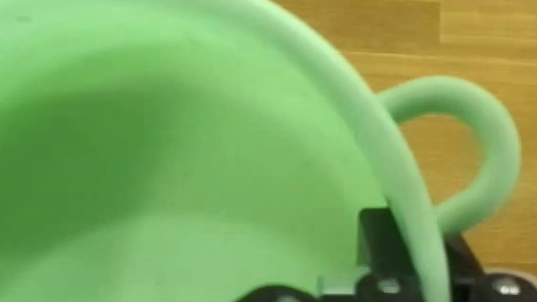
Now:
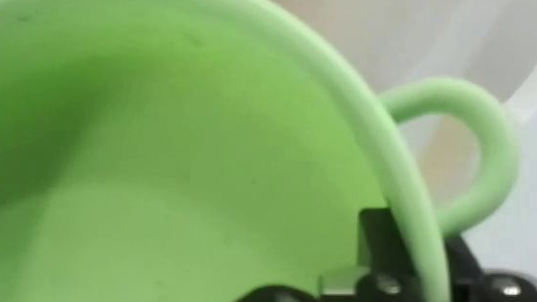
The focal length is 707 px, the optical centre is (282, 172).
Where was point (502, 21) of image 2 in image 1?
out of view
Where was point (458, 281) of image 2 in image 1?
on the gripper
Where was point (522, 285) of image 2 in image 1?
on the gripper
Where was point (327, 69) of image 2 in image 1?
moved
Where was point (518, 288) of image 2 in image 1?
on the gripper
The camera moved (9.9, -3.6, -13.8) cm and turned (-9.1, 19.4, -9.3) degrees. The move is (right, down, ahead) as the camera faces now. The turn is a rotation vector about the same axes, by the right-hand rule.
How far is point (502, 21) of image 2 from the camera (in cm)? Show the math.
Same point in image 1: out of view, so can't triangulate
Depth by eye ~ 35.5 cm
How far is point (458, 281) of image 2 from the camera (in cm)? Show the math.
Same point in image 1: it moves with the camera, so can't triangulate
Depth by eye ~ 13.7 cm
